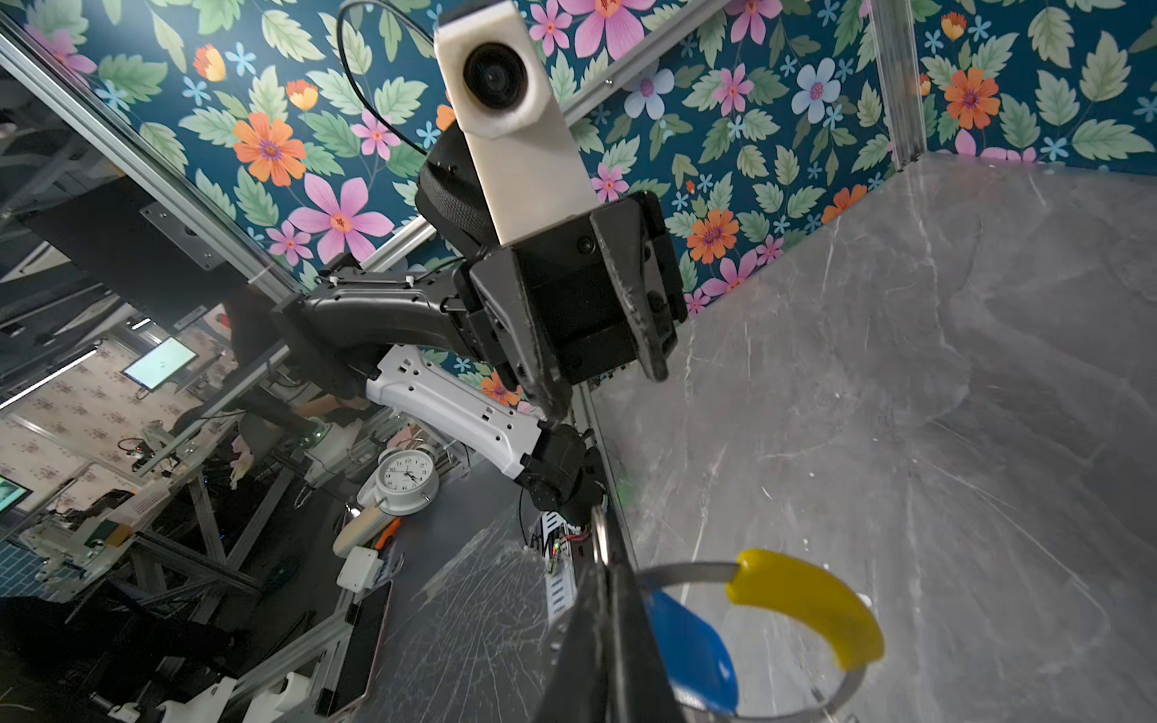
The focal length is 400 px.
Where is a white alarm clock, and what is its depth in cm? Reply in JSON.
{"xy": [399, 488], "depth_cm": 76.2}
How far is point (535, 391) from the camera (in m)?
0.151
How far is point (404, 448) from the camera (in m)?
0.834
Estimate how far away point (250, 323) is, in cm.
75.5
